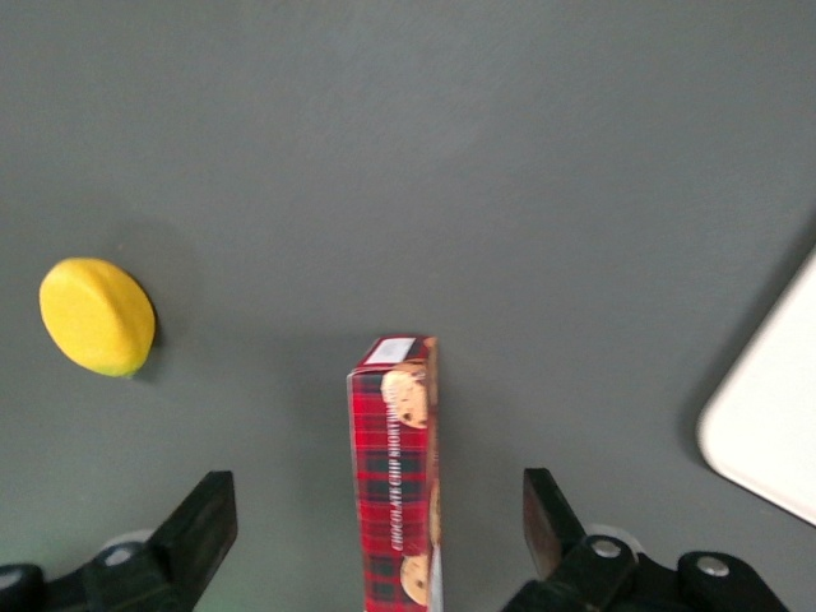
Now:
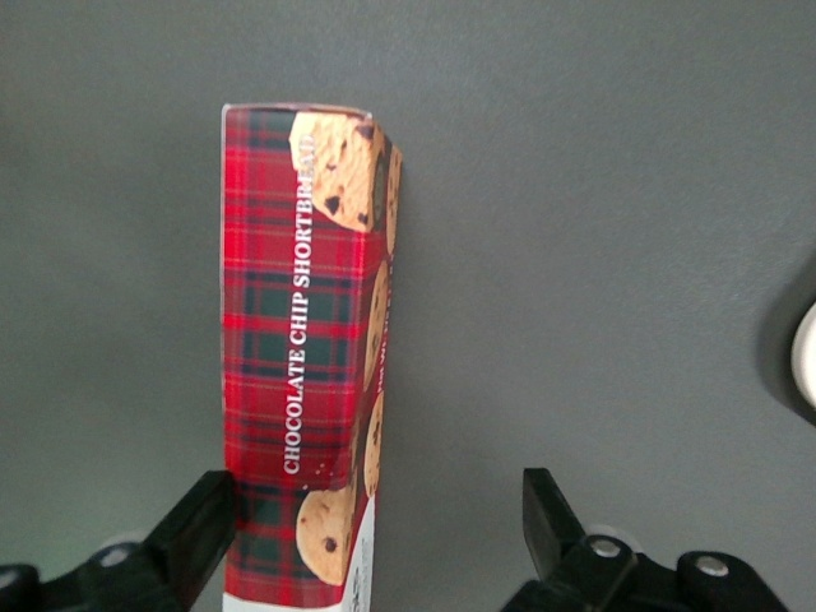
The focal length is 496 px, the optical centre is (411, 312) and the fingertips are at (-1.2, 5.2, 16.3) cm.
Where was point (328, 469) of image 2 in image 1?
[417, 546]
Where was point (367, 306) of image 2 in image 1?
[428, 458]
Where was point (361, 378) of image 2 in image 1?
[428, 492]
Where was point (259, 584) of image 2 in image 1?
[384, 607]
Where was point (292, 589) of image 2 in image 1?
[401, 608]
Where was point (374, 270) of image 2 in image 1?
[430, 436]
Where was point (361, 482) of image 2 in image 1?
[430, 541]
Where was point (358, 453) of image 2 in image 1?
[429, 528]
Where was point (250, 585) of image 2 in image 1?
[379, 608]
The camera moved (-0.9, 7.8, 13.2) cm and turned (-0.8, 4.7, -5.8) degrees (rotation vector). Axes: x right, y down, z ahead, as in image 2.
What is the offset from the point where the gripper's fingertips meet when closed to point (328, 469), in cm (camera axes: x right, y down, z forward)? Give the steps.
Match in image 1: (417, 546)
Lens distortion: small
Without the rotation = (417, 546) rotated by (0.8, -4.7, 5.8) degrees = (353, 536)
Parallax in y = 536 - 469 = 67 px
Pixels from centre = 536 - 312 = 224 px
Depth = (focal length · move down - pixels from centre · move ahead) / parallax = (496 · 7.8 - 224 · 13.2) / 67 = (3868.8 - 2956.8) / 67 = 912 / 67 = 13.6 cm
Right of the camera = (x - centre x) · depth / focal length = (328 - 411) · 13.6 / 496 = -2.3 cm
Down from the camera = (y - centre y) · depth / focal length = (469 - 312) · 13.6 / 496 = 4.3 cm
From the fingertips = (right, down, depth) - fingertips = (-2.3, 4.3, 13.6) - (-1.2, 5.2, 16.3) = (-1.1, -0.9, -2.7) cm
Between the fingers? maybe
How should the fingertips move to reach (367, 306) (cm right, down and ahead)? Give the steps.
Match in image 1: (428, 458)
Lens distortion: small
Without the rotation = (428, 458) rotated by (0.8, -4.7, 5.8) degrees = (373, 450)
Parallax in y = 450 - 306 = 144 px
Pixels from centre = 450 - 312 = 138 px
Depth = (focal length · move down - pixels from centre · move ahead) / parallax = (496 · 7.8 - 138 · 13.2) / 144 = (3868.8 - 1821.6) / 144 = 2047.2 / 144 = 14.2 cm
Right of the camera = (x - centre x) · depth / focal length = (367 - 411) · 14.2 / 496 = -1.3 cm
Down from the camera = (y - centre y) · depth / focal length = (306 - 312) · 14.2 / 496 = -0.2 cm
From the fingertips = (right, down, depth) - fingertips = (-1.3, -0.2, 14.2) - (-1.2, 5.2, 16.3) = (-0.1, -5.4, -2.1) cm
Between the fingers? no
